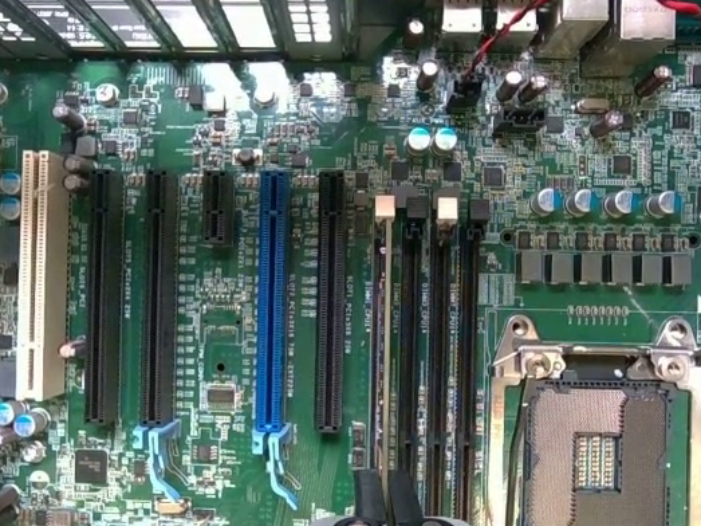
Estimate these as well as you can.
(1) What is the direct line distance between the open CPU socket at (590, 459) and point (564, 0) (m)?
Solution: Estimated: 0.153m.
(2) Calculate the distance from point (617, 112) to point (252, 99). In m, please.
Solution: Around 0.128m, point to point.
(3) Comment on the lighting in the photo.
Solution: Bright, with some glare near the top.
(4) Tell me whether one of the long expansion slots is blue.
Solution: Yes, one is blue.
(5) Check: point (504, 214) nearer than 0.086m to camera? Return a boolean.
Solution: False
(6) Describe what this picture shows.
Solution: A green computer motherboard seen from above, with black, blue and cream expansion slots on the left, memory slots in the middle, a CPU socket at the lower right, and dark gripper fingertips at the bottom edge.
